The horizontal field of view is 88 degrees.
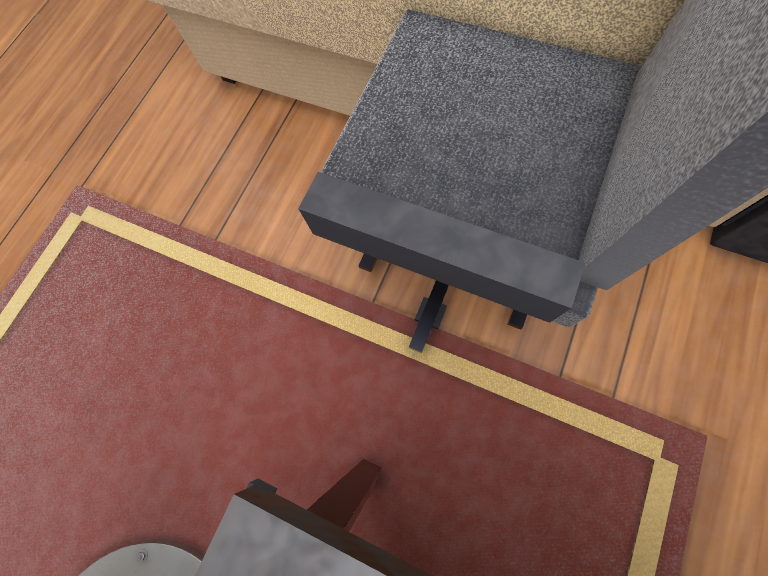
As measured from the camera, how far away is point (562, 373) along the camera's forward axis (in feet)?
3.318

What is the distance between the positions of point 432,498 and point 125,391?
0.846 metres

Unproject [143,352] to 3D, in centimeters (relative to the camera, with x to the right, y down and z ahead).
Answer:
(-66.2, 17.8, 109.9)

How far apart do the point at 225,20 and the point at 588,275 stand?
1052mm

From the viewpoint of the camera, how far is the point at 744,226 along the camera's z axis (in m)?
0.964

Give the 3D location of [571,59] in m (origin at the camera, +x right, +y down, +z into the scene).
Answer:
(0.333, -0.406, 0.709)

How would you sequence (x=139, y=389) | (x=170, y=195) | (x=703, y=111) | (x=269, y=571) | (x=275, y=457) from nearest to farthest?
(x=269, y=571) → (x=703, y=111) → (x=275, y=457) → (x=139, y=389) → (x=170, y=195)

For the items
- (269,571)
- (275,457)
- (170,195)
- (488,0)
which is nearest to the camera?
(269,571)

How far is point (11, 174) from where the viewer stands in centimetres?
133.5

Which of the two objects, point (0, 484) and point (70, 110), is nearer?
point (0, 484)

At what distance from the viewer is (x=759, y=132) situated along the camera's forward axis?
0.277m

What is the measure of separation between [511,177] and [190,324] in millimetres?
922

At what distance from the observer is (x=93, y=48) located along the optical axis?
147.7 cm

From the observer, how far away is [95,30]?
1504mm

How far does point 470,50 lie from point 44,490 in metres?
1.420

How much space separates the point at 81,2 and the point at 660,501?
2.490 m

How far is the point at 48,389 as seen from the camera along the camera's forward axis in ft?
3.572

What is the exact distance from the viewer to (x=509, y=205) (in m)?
0.635

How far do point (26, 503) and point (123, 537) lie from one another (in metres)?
0.281

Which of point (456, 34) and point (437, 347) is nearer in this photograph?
point (456, 34)

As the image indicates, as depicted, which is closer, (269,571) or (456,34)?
(269,571)

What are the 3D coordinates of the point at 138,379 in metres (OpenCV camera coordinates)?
(-0.663, 0.247, 1.077)

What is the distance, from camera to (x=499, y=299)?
0.533 m
